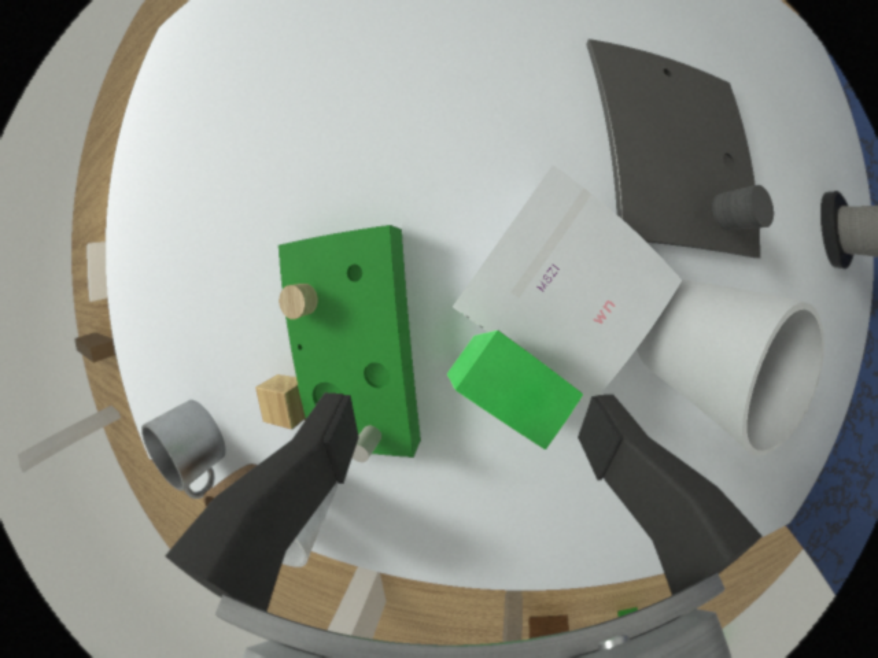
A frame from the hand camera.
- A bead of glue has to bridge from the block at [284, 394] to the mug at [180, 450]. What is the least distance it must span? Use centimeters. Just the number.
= 13.2
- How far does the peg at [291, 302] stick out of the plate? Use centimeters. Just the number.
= 1.6
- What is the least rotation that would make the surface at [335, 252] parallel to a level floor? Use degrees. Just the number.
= 0
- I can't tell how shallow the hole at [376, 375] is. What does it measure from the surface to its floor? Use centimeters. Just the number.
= 0.4
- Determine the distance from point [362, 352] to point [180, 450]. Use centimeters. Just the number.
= 25.3
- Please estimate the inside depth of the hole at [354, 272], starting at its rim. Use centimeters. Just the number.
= 0.5
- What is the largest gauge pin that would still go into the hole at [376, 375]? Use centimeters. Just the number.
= 1.8
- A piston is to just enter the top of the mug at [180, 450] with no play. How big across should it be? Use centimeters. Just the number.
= 8.2
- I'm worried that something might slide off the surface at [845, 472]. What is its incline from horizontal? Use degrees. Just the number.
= 90
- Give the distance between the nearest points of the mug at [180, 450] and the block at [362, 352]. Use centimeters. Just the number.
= 16.9
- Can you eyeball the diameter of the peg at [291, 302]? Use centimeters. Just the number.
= 2.2
